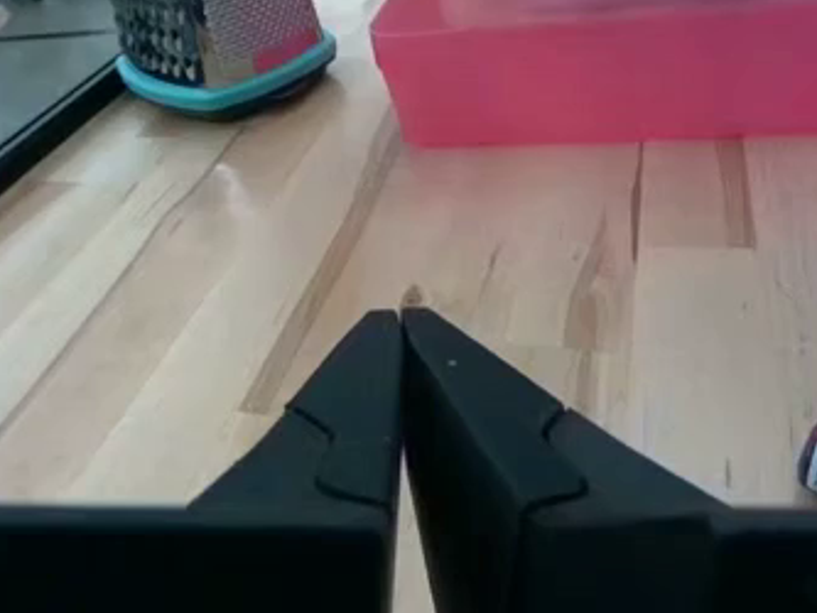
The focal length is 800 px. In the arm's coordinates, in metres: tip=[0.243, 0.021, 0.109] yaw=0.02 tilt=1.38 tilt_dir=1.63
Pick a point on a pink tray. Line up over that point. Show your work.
Pink tray: pixel (739, 15)
Going straight down, the gripper lands: below the image
Error right in the image: about 0.153 m
Error up in the image: about 0.240 m
Image right, in the arm's axes = (cos(yaw), sin(yaw)) = (cos(0.02), sin(0.02)) = (1.000, 0.020)
Image up, in the arm's axes = (-sin(yaw), cos(yaw)) = (-0.020, 1.000)
Move = error right * image right + error up * image up = 0.153 * (1.000, 0.020) + 0.240 * (-0.020, 1.000) = (0.148, 0.243) m
Target = tip + move = (0.243, 0.021) + (0.148, 0.243) = (0.391, 0.264) m
Distance to move = sqrt(0.148^2 + 0.243^2) = 0.285 m
Lined up before the move (within 0.02 m)? 0.285 >= 0.02, so no
